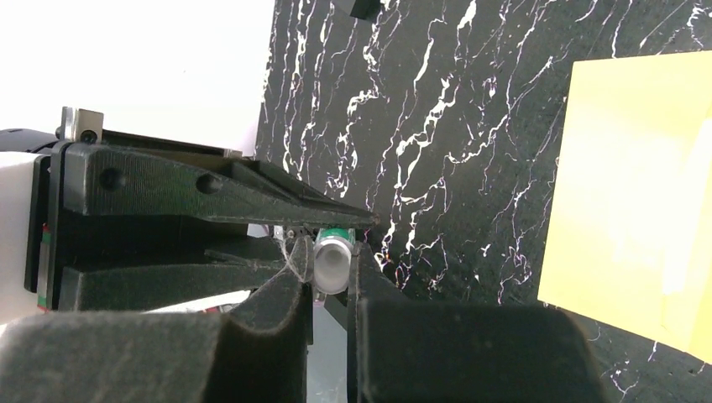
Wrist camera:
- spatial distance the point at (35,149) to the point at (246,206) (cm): 11.2
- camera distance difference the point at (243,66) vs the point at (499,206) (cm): 31.0
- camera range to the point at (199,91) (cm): 65.8
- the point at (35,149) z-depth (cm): 17.2
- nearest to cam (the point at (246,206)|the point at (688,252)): point at (246,206)
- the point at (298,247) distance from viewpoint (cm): 13.4
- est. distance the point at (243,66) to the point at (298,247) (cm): 64.6
